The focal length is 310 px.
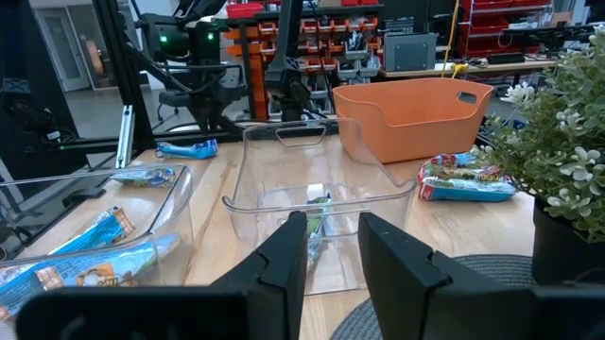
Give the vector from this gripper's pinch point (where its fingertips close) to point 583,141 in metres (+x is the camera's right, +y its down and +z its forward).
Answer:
(0.179, -0.039, 0.098)

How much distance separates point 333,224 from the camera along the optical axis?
0.831 ft

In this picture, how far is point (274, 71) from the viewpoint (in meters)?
0.683

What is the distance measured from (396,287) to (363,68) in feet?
7.064

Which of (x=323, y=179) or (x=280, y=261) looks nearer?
(x=280, y=261)

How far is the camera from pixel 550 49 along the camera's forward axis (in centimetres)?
339.9

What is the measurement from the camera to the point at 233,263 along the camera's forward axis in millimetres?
348

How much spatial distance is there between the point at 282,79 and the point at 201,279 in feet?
1.547

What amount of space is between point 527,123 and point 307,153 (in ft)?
1.009

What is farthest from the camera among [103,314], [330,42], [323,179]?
[330,42]

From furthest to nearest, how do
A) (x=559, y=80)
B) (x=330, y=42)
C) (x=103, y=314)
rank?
(x=330, y=42) > (x=559, y=80) > (x=103, y=314)

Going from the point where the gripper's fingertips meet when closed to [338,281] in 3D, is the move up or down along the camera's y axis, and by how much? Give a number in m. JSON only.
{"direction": "down", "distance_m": 0.087}

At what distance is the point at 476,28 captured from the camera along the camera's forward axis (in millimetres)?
3890

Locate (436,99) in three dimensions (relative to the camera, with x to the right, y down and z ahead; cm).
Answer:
(29.0, -15.7, 67.2)

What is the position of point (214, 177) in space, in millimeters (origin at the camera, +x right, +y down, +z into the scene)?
(-163, 11, 559)

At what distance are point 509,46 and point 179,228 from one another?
4694mm

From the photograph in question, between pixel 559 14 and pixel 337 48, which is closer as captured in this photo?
pixel 337 48

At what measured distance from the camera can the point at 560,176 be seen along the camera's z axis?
0.211 metres

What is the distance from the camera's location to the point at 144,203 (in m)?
0.488

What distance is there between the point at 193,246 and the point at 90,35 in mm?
4716

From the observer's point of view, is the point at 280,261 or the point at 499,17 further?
the point at 499,17

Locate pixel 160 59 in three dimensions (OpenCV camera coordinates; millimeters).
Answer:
(-251, -197, 536)

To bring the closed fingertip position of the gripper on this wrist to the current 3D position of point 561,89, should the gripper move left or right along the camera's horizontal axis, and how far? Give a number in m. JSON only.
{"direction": "right", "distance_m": 0.176}

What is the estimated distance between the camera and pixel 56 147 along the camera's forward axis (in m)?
0.716

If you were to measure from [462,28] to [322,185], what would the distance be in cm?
437.3

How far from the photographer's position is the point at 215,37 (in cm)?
56.2

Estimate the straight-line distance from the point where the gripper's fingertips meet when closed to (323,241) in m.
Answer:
0.159
